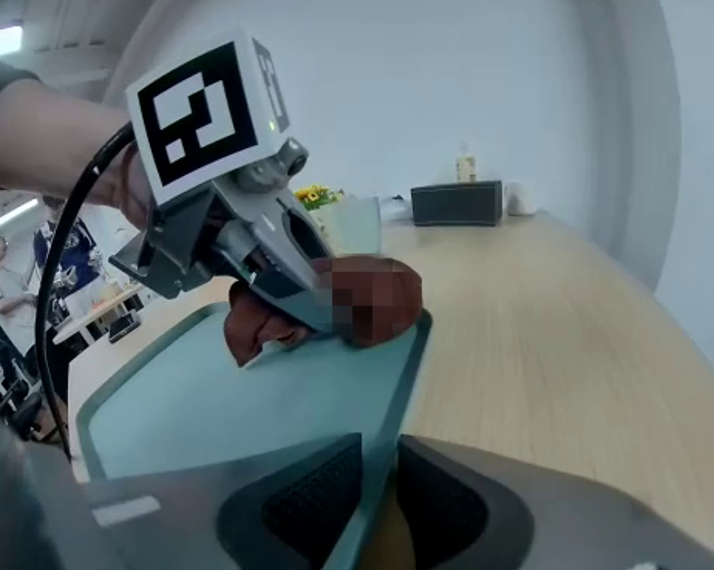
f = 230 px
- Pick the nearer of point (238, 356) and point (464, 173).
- Point (238, 356)
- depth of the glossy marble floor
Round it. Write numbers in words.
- No glossy marble floor visible
